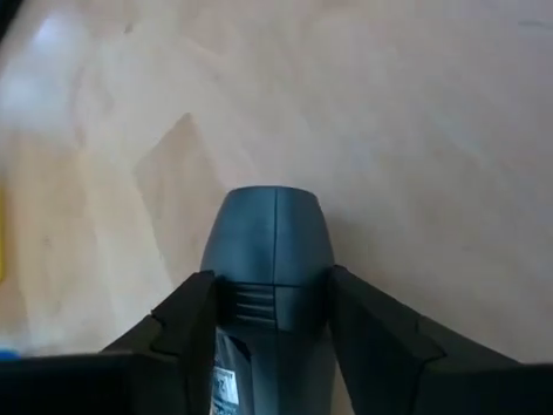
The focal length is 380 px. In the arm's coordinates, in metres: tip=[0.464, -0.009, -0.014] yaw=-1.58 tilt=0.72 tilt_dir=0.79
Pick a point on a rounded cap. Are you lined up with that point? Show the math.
Rounded cap: pixel (271, 223)
Going straight down, the gripper lands at: (275, 281)
Error right in the picture ≈ 0.006 m
Error up in the picture ≈ 0.016 m
Picture right, in the arm's axes = (cos(yaw), sin(yaw)) = (cos(-1.58), sin(-1.58)) = (-0.009, -1.000)
Picture up, in the arm's axes = (-sin(yaw), cos(yaw)) = (1.000, -0.009)
Move = error right × picture right + error up × picture up = 0.006 × (-0.009, -1.000) + 0.016 × (1.000, -0.009) = (0.016, -0.006) m
New position = tip + move = (0.464, -0.009) + (0.016, -0.006) = (0.480, -0.015) m
Distance to move = √(0.016² + (-0.006)²) = 0.017 m
Lined up (within 0.02 m)? 0.017 < 0.02, so yes
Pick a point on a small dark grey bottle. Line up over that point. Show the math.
Small dark grey bottle: pixel (271, 264)
Going straight down, the gripper lands at: (275, 281)
Error right in the picture ≈ 0.007 m
Error up in the picture ≈ 0.005 m
Picture right, in the arm's axes = (cos(yaw), sin(yaw)) = (cos(-1.58), sin(-1.58)) = (-0.009, -1.000)
Picture up, in the arm's axes = (-sin(yaw), cos(yaw)) = (1.000, -0.009)
Move = error right × picture right + error up × picture up = 0.007 × (-0.009, -1.000) + 0.005 × (1.000, -0.009) = (0.005, -0.007) m
New position = tip + move = (0.464, -0.009) + (0.005, -0.007) = (0.469, -0.016) m
Distance to move = √(0.005² + (-0.007)²) = 0.009 m
Already lined up (within 0.02 m)? 0.009 < 0.02, so yes
